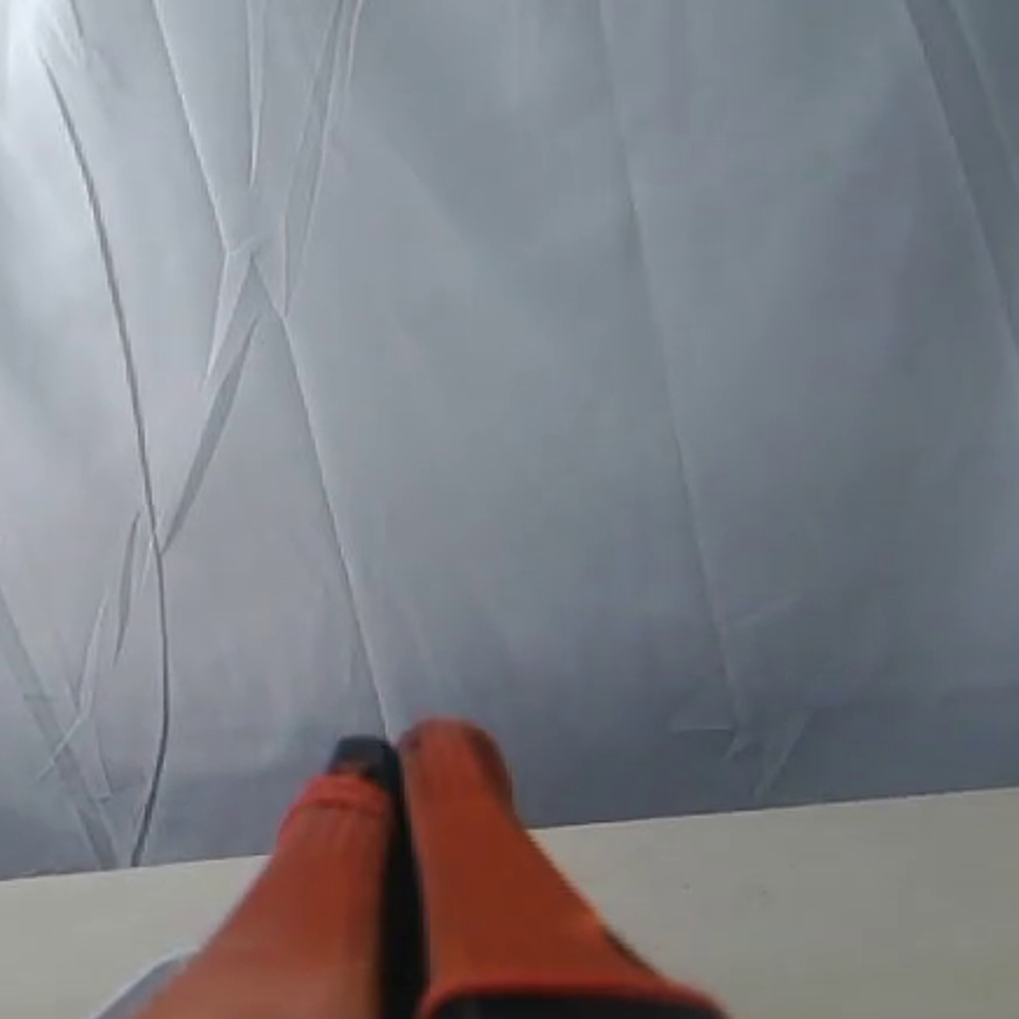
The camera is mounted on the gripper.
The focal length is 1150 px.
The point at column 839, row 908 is 0.0 centimeters above the work surface.
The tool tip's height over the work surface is 27.1 centimeters.
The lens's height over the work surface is 32.4 centimeters.
